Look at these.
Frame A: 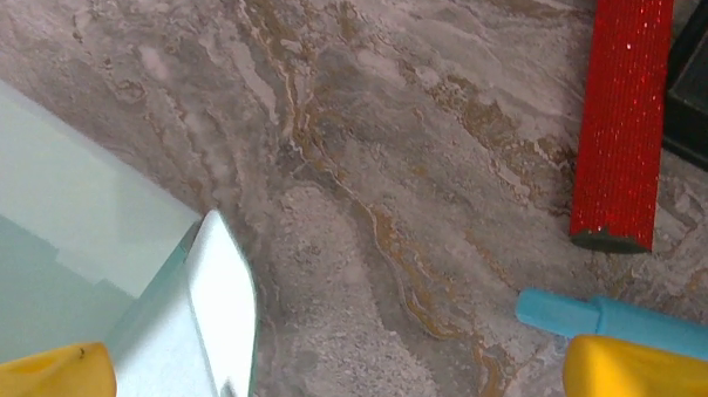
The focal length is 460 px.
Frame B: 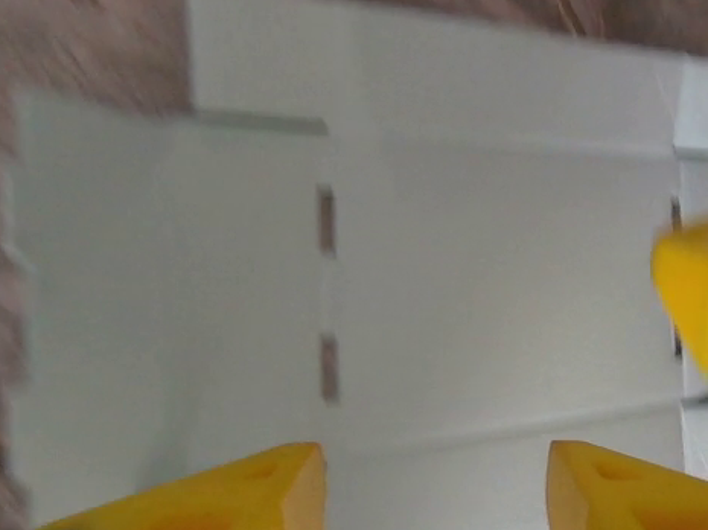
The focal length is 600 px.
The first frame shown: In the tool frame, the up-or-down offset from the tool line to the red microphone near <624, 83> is 19 mm up.
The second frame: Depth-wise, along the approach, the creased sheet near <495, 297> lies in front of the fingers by 114 mm.
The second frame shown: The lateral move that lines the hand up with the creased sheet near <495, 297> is 22 mm to the right.
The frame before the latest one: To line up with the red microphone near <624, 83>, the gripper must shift right.
